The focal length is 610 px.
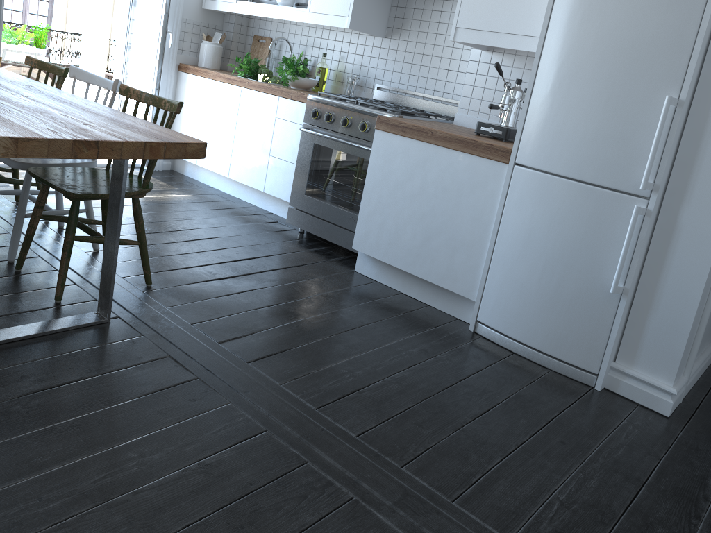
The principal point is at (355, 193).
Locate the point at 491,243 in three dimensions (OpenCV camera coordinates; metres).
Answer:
(0.62, 0.23, 2.80)

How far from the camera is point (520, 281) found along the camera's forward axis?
269 cm

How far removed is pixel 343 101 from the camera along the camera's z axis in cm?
361

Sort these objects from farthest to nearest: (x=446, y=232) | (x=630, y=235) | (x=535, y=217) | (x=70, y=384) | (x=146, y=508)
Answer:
(x=446, y=232) > (x=535, y=217) > (x=630, y=235) > (x=70, y=384) > (x=146, y=508)

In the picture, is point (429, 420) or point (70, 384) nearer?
point (70, 384)

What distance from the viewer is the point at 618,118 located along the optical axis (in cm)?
241

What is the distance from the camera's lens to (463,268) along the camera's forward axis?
114 inches

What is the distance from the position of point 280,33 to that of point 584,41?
2889 mm

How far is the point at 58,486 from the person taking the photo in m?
1.45

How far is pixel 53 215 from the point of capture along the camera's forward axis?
2.61 metres

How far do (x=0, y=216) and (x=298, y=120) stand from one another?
1805mm

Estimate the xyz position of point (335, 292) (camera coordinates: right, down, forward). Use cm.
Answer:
(-10, 49, 304)

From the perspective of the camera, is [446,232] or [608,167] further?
[446,232]

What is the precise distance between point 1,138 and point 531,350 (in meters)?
2.18

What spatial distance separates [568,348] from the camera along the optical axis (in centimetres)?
257

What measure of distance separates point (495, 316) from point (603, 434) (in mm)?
723

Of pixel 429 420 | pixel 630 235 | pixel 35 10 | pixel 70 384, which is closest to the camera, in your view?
pixel 70 384

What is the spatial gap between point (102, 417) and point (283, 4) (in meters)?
3.28

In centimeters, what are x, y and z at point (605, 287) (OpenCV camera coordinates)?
(101, 38, 247)

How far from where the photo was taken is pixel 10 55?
5.38m

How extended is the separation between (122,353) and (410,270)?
4.86ft

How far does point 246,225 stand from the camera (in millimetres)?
3878

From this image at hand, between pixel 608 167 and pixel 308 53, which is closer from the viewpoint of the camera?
pixel 608 167
